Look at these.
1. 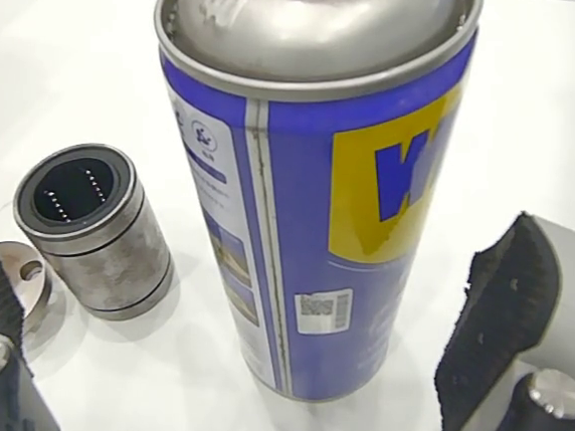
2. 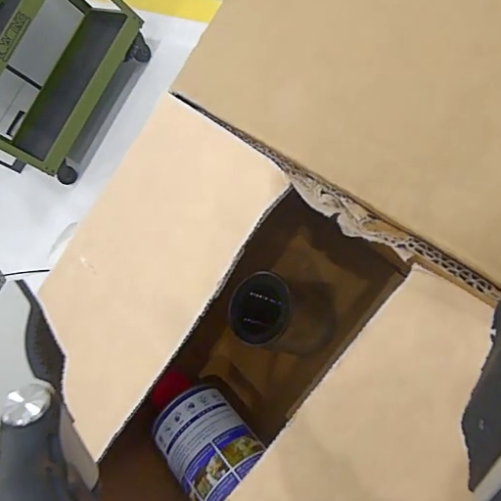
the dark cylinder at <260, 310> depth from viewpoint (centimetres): 33.2
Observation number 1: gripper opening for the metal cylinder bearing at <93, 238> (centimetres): 4.7
